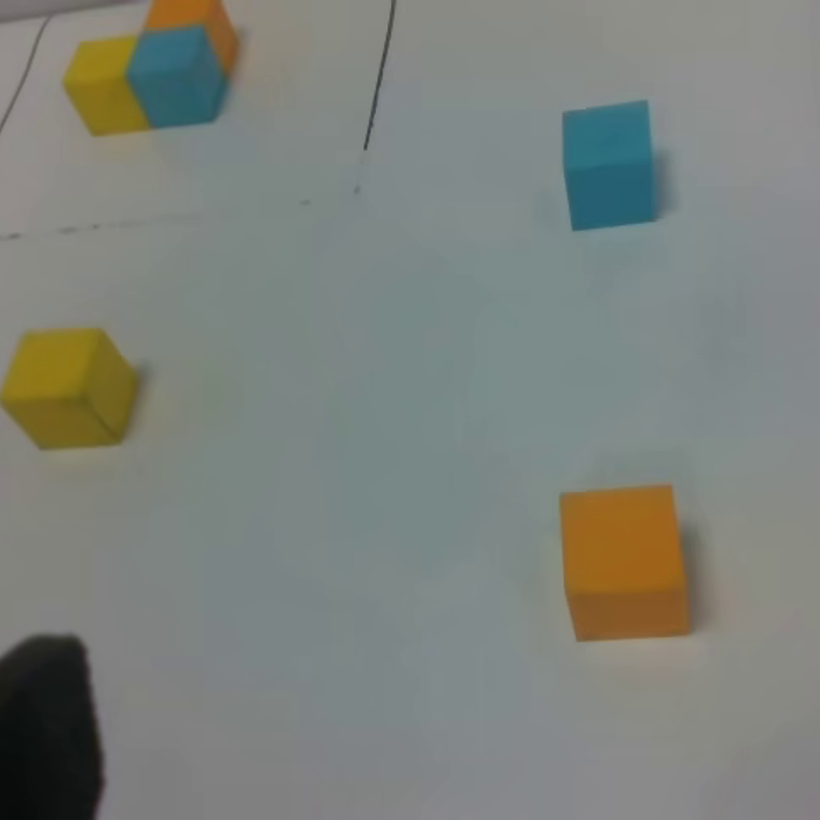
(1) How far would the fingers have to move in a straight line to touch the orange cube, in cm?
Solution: 24.3 centimeters.
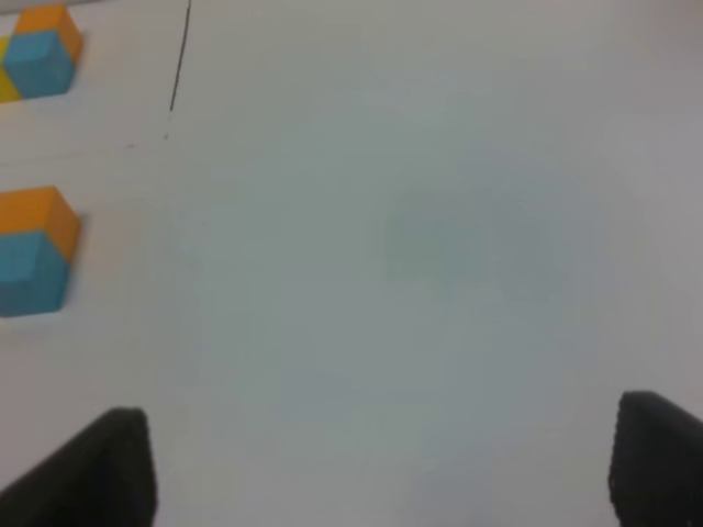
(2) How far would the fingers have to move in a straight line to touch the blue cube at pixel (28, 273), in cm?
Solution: 36.0 centimeters.
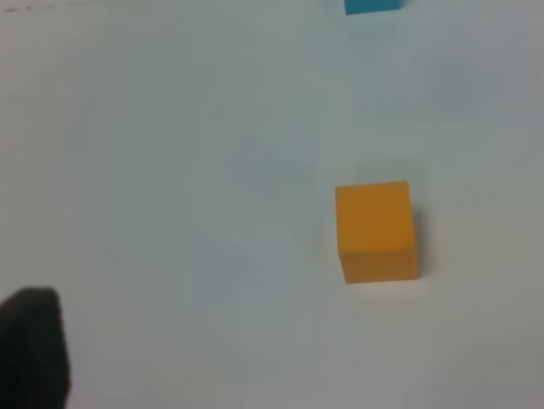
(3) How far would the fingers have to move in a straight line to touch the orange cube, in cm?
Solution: 24.0 centimeters.
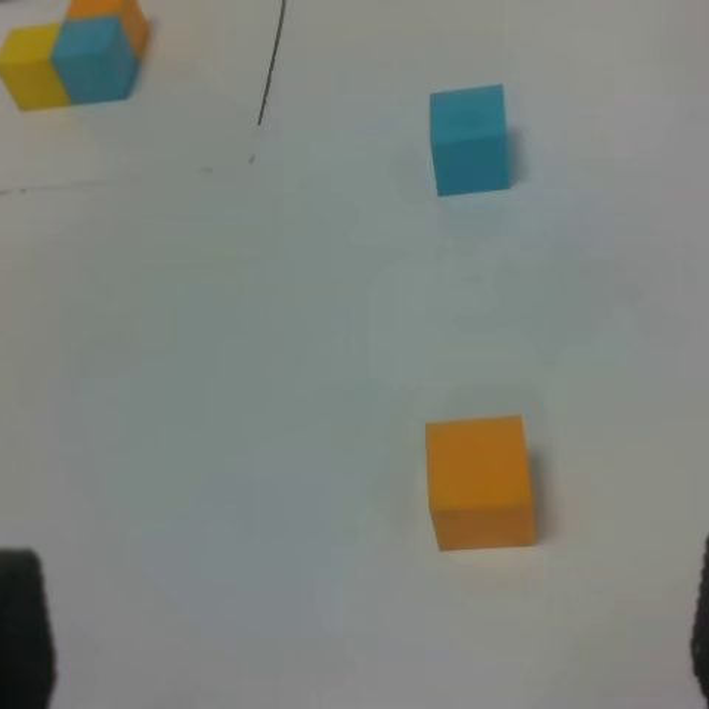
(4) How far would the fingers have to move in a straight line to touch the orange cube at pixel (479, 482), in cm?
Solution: 24.1 centimeters.
